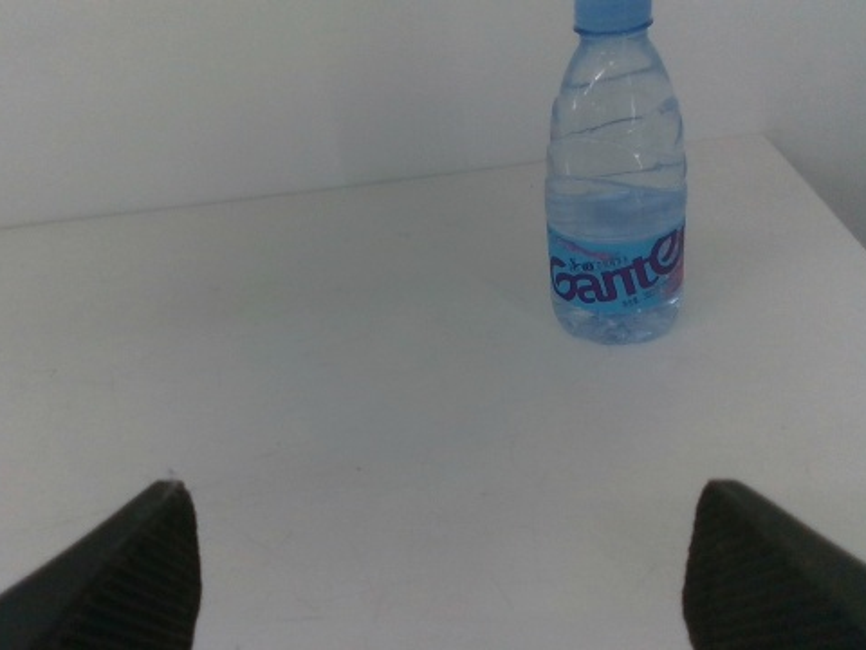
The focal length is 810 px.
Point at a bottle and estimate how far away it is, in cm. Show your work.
Pixel: (617, 163)
Opposite edges: (547, 171), (684, 171)
Span in pixels = 684 - 547 = 137 px
Real span ≈ 6.1 cm
Depth = focal length · real span / span in pixels = 810 · 6.1 / 137 = 36.1 cm
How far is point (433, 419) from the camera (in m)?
0.379
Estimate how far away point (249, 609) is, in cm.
30.0
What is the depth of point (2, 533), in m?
0.356
